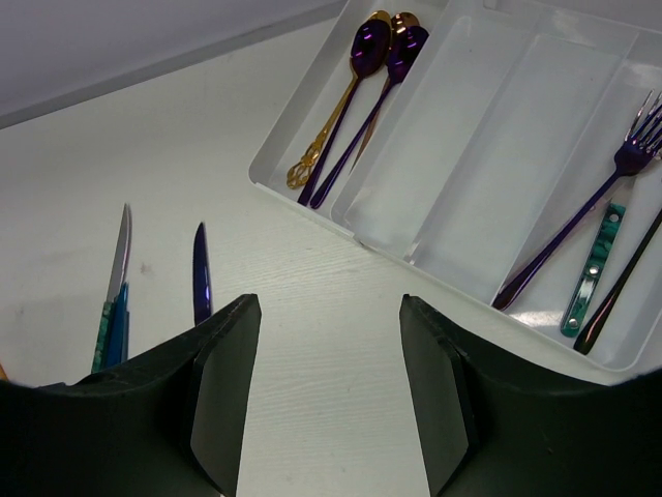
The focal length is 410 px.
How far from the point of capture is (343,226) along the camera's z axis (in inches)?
15.85

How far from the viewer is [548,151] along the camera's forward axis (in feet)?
1.186

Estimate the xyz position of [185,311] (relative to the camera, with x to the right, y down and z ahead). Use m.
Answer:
(-0.154, 0.070, 0.441)

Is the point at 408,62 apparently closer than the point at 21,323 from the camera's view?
Yes

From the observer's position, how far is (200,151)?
48.2 cm

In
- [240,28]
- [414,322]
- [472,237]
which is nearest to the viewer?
[414,322]

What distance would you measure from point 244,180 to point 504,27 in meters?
0.307

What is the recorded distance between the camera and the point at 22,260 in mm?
531

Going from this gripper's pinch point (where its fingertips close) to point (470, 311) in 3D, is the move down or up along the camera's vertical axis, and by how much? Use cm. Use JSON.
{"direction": "down", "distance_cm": 3.5}

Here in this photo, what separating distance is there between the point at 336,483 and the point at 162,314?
0.250 m

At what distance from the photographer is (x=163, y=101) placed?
51.7 cm

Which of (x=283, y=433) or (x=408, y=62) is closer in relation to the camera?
(x=283, y=433)

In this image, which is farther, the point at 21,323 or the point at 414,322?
the point at 21,323

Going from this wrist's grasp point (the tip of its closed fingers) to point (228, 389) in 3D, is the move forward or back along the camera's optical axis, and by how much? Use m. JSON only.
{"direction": "back", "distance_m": 0.043}

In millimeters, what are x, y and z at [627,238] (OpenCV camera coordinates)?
(244, -7, 328)

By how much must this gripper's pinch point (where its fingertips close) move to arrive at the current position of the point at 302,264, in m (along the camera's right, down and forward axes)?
(-0.025, -0.003, 0.264)

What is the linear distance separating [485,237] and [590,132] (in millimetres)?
129

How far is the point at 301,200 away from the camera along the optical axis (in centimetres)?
42.3

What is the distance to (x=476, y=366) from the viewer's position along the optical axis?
0.080m

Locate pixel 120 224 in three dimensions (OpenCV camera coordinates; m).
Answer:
(-0.252, -0.028, 0.494)

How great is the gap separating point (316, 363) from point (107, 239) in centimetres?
30.5

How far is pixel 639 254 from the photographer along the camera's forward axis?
321mm

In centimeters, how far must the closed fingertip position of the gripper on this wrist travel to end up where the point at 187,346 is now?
6.4

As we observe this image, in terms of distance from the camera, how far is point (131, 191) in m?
0.500

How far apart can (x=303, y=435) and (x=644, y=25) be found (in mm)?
481

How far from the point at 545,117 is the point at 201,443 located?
1.298 ft

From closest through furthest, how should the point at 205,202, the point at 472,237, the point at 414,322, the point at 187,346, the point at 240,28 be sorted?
1. the point at 187,346
2. the point at 414,322
3. the point at 472,237
4. the point at 205,202
5. the point at 240,28
